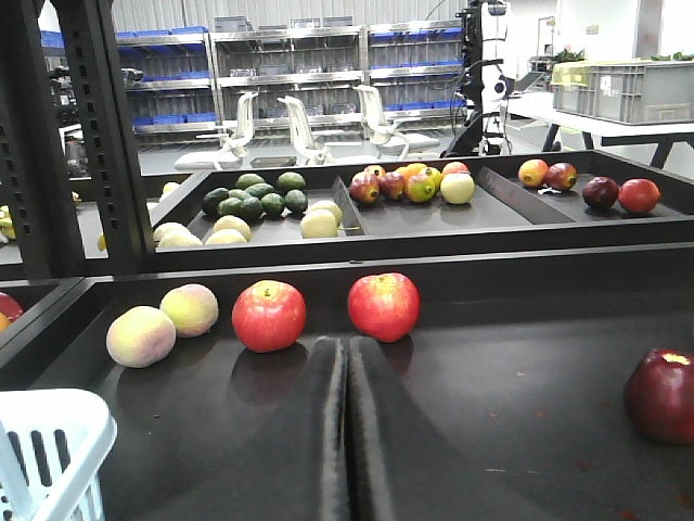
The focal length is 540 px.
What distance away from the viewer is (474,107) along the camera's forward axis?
94.89 inches

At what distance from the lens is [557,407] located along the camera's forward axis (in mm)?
572

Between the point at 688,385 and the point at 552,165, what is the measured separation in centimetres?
116.9

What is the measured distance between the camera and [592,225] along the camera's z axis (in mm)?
920

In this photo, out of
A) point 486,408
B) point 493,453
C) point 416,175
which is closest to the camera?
point 493,453

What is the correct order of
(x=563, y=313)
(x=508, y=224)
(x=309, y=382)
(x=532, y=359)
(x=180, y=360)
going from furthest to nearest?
(x=508, y=224) > (x=563, y=313) > (x=180, y=360) > (x=532, y=359) > (x=309, y=382)

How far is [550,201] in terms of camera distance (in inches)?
53.03

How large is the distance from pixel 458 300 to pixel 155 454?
19.01 inches

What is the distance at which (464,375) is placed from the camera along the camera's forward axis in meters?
0.642

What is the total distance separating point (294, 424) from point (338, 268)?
0.727 meters

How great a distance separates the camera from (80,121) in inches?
30.27

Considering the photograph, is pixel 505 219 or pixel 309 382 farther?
pixel 505 219

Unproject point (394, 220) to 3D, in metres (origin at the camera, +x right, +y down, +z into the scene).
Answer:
(0.118, -0.053, 1.248)

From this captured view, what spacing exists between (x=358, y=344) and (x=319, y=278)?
2.298ft

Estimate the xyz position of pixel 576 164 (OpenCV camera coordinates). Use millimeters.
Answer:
(678, -231, 1571)

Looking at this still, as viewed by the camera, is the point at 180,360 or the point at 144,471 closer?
the point at 144,471

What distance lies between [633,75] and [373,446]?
2304 mm

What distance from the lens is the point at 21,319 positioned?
702 millimetres

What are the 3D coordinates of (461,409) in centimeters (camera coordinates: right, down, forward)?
(12.6, 17.9, 57.8)

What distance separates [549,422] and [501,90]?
6.176ft

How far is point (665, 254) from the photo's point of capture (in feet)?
2.658

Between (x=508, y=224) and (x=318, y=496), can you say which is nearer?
(x=318, y=496)

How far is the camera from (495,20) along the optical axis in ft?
7.025
